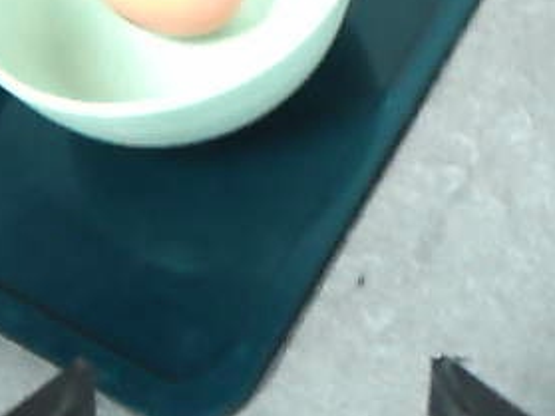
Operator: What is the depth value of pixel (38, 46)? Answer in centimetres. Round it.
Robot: About 30 cm.
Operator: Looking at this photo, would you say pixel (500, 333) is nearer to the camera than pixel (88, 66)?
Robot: yes
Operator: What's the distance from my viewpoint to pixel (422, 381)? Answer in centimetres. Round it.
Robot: Estimated at 27 cm.
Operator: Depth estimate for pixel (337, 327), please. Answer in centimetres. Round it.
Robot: Roughly 28 cm from the viewpoint.
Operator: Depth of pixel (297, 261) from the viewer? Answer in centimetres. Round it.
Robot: I'd estimate 29 cm.
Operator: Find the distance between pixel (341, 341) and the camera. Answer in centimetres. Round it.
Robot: 28 cm from the camera.
